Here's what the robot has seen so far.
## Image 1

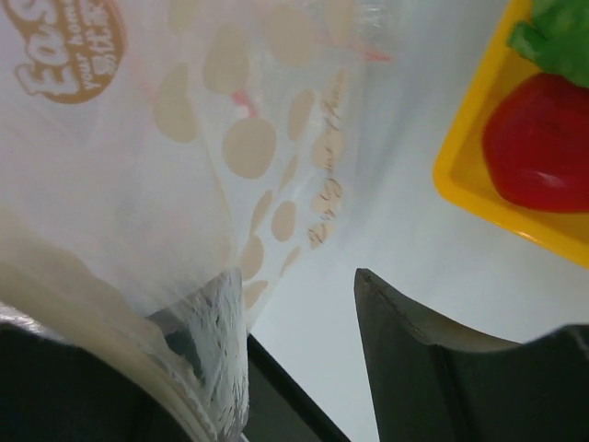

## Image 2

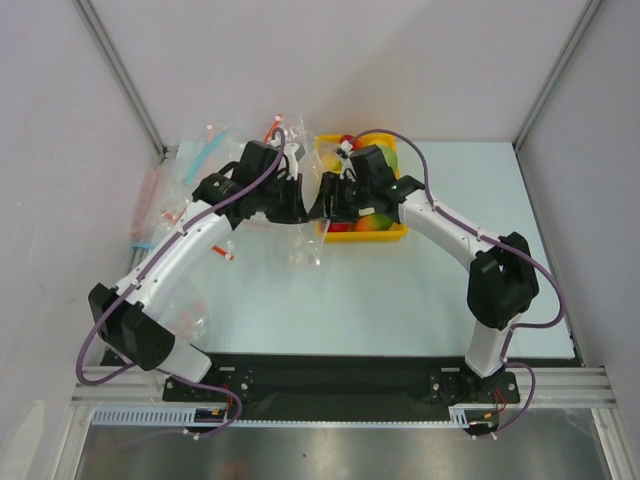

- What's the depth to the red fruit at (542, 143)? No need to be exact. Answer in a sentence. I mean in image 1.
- It's about 0.17 m away.
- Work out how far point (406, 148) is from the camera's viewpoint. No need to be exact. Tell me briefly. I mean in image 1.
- Around 0.30 m.
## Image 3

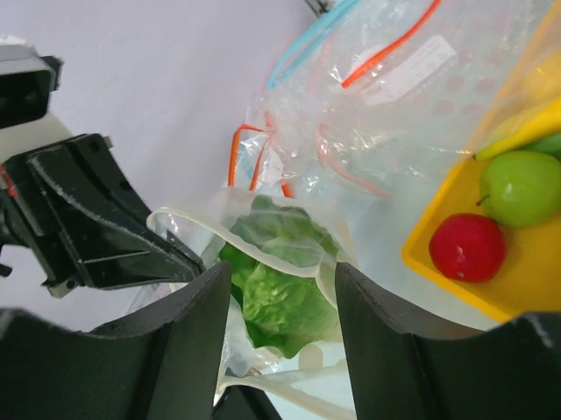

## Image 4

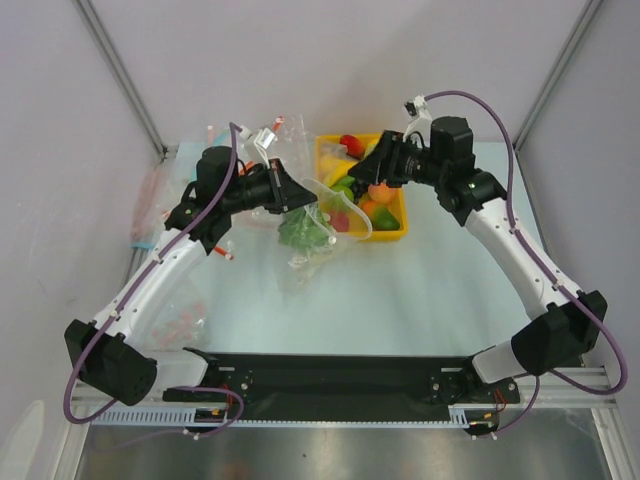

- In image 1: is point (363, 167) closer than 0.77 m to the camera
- Yes.
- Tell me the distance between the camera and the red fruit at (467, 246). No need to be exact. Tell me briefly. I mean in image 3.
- Estimated at 0.35 m.
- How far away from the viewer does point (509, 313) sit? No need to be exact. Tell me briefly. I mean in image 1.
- 0.27 m from the camera.
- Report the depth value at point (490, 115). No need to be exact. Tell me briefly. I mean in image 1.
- Approximately 0.21 m.
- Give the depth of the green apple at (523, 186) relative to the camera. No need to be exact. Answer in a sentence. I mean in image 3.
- The camera is 0.35 m from the green apple at (523, 186).
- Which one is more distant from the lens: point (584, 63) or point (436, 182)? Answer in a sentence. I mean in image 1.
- I think point (436, 182).
